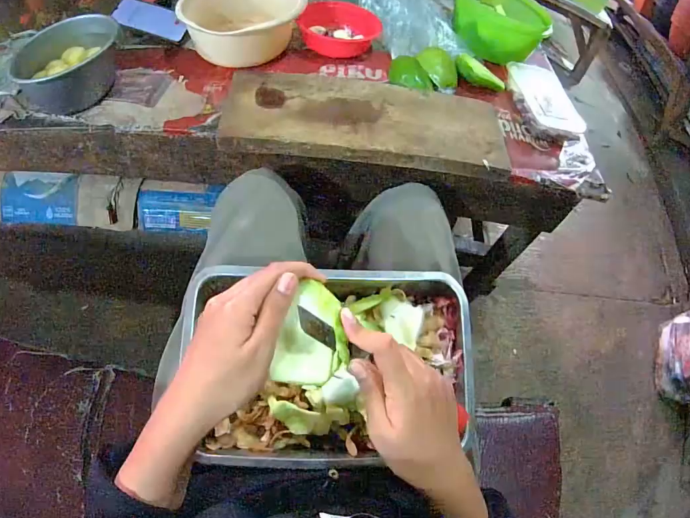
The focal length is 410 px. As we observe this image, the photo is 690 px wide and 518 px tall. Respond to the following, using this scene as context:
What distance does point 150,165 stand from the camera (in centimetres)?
66.5

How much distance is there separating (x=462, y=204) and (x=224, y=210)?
1.501 ft

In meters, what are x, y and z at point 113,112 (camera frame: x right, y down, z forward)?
(-0.357, -0.233, 0.541)

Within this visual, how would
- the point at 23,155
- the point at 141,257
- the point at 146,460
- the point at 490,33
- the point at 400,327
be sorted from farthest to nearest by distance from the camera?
the point at 141,257
the point at 490,33
the point at 23,155
the point at 400,327
the point at 146,460

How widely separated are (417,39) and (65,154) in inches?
27.42

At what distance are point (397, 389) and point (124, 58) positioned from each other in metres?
0.717

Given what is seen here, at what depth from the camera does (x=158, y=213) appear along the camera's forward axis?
972 mm

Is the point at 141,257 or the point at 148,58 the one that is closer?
the point at 148,58

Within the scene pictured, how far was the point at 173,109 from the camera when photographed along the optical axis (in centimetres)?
55.7

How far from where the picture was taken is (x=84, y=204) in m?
0.928

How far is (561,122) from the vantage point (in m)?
0.615

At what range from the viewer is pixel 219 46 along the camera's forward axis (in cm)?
58.6

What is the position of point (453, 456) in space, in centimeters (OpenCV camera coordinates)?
(9.4, 16.3, 30.6)

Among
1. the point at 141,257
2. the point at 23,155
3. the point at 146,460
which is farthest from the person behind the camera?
the point at 141,257

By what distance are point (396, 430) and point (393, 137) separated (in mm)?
393

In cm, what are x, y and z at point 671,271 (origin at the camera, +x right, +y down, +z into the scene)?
(151.7, 5.4, 144.4)

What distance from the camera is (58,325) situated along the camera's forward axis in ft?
3.171

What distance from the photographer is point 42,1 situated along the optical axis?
62.9 cm

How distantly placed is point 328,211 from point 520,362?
84.9 centimetres

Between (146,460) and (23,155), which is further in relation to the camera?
(23,155)

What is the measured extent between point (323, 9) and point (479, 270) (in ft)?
2.350

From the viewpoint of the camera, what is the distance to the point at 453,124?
573 millimetres
